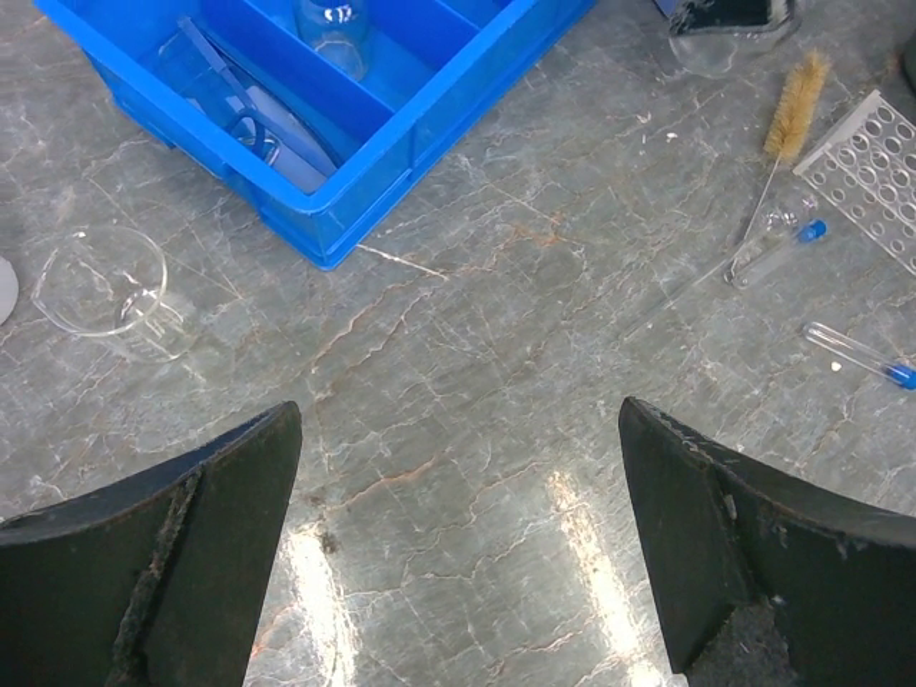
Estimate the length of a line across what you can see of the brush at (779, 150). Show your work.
Physical size ≈ 2.5 cm
Opposite edges: (765, 145), (797, 157)
Apparent size = √((797 - 765)² + (157 - 145)²) = 34 px
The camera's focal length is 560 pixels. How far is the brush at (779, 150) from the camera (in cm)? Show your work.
Depth = focal length × physical size / apparent size = 560 × 2.5 / 34 = 41.2 cm
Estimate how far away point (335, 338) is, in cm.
34.5
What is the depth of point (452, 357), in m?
0.35
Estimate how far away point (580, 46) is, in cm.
43.4
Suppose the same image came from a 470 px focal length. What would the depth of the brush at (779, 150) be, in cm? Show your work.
Depth = focal length × physical size / apparent size = 470 × 2.5 / 34 = 34.6 cm
